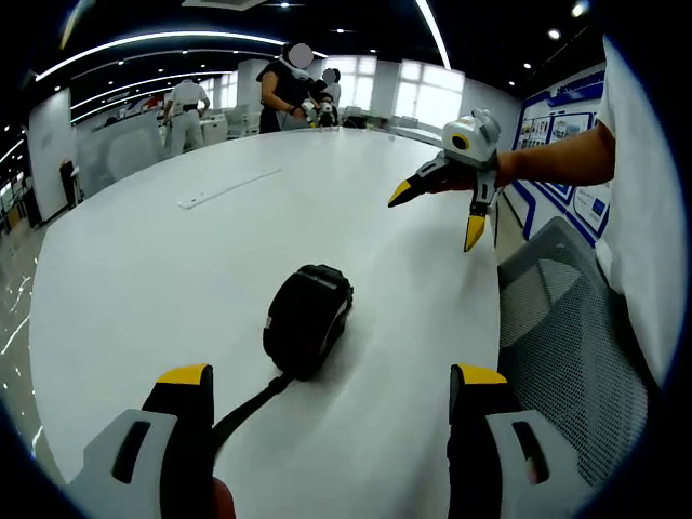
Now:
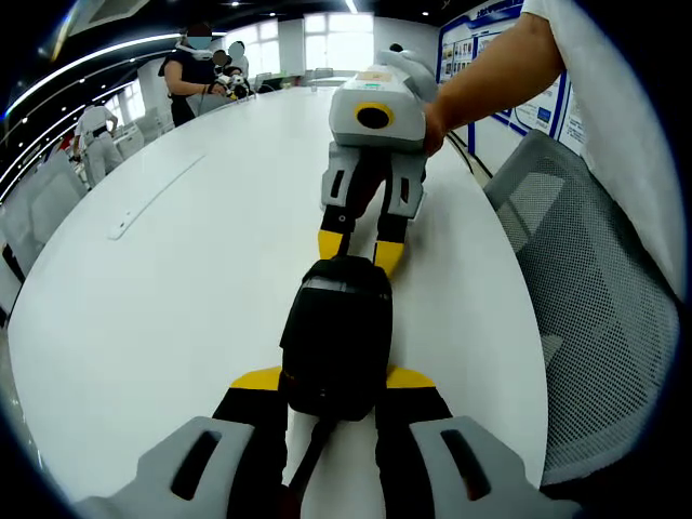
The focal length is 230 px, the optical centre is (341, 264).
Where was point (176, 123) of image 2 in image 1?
[262, 130]
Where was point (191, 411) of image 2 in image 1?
[198, 338]
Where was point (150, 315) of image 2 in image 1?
[197, 269]
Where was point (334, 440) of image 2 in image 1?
[285, 394]
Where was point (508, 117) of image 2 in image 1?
[566, 205]
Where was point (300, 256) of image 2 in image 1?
hidden
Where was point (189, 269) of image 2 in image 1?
[239, 251]
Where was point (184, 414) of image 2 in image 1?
[191, 338]
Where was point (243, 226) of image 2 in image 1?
[290, 237]
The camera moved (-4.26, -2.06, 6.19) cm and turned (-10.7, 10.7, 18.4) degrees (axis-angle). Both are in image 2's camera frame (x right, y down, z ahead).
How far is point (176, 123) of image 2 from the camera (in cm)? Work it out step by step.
Same point in image 1: (262, 130)
Lens distortion: too large to triangulate
Estimated depth ≈ 92.7 cm
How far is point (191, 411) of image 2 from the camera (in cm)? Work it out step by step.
Same point in image 1: (198, 338)
Lens distortion: too large to triangulate
Estimated depth ≈ 11.7 cm
